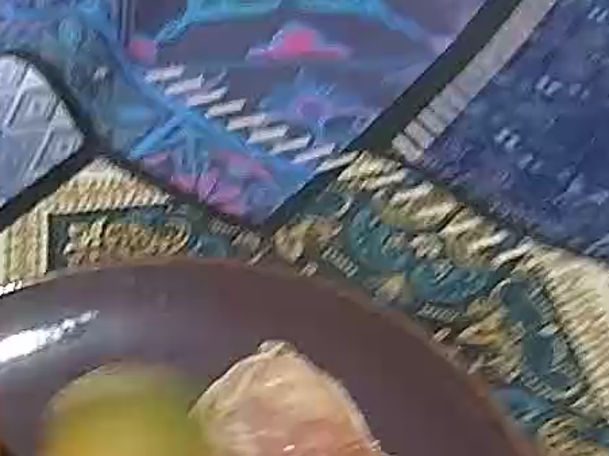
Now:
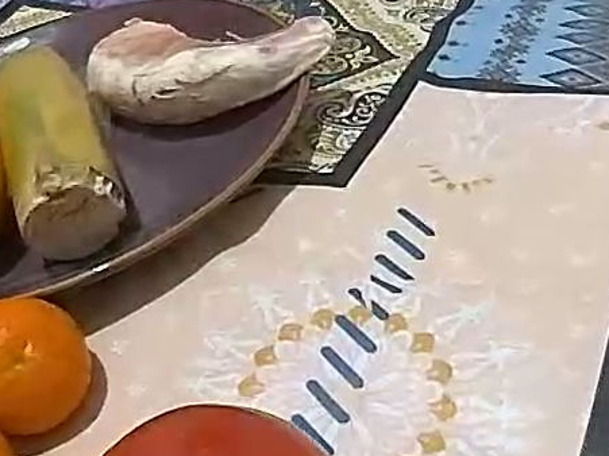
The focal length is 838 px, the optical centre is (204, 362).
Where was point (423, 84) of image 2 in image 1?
out of view
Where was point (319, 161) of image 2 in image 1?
out of view
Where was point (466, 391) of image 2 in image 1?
out of view
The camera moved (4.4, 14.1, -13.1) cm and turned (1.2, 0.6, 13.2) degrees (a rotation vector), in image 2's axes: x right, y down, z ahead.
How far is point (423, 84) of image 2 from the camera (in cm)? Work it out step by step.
In image 1: out of view, so can't triangulate
Estimated depth ≈ 29.4 cm
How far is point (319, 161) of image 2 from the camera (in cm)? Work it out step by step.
In image 1: out of view, so can't triangulate
Estimated depth ≈ 26.9 cm
